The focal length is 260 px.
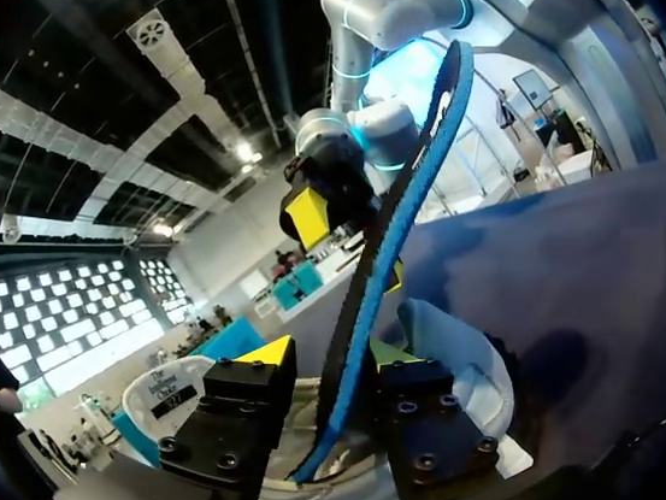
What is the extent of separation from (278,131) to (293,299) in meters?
6.974

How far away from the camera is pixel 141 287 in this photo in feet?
21.257

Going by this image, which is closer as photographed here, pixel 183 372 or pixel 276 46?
pixel 183 372

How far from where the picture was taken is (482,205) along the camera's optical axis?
8.434 ft

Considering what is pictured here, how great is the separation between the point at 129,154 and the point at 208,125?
2143 mm

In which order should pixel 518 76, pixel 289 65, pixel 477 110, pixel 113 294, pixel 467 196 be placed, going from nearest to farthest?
pixel 518 76
pixel 477 110
pixel 467 196
pixel 289 65
pixel 113 294

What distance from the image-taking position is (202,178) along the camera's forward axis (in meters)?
6.818

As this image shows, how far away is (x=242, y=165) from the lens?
717.3cm

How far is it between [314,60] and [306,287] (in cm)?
625.2

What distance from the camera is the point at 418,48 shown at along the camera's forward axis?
1539mm

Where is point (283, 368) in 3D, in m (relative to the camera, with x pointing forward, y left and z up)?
(0.094, 0.020, -0.048)

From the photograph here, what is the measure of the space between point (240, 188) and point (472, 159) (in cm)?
638.1

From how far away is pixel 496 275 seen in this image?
0.277 meters

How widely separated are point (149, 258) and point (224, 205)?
10.954ft

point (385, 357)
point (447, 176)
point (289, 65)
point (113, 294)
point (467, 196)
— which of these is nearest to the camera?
point (385, 357)

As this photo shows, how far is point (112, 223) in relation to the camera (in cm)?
547.0

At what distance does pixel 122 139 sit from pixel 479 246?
639.5 cm

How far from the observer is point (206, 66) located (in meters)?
3.897

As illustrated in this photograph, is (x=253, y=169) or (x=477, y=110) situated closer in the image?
(x=477, y=110)

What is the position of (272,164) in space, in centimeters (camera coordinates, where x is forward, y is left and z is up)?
(717.1, 179.8, 254.8)

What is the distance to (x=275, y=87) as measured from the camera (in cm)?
550.1

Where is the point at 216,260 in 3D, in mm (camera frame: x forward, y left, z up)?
(7151, 3530, -349)

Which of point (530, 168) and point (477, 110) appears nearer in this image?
point (530, 168)
